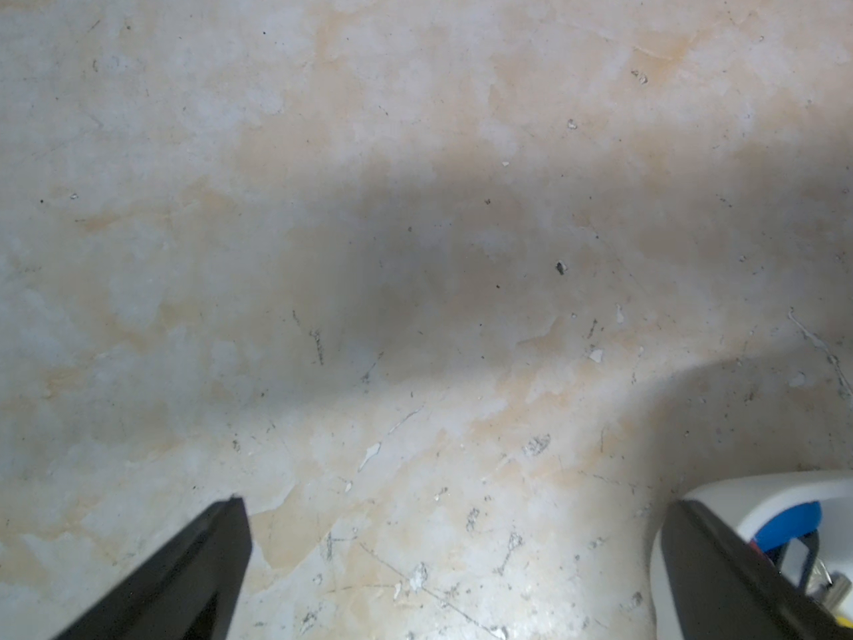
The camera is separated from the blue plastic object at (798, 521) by 20 cm.
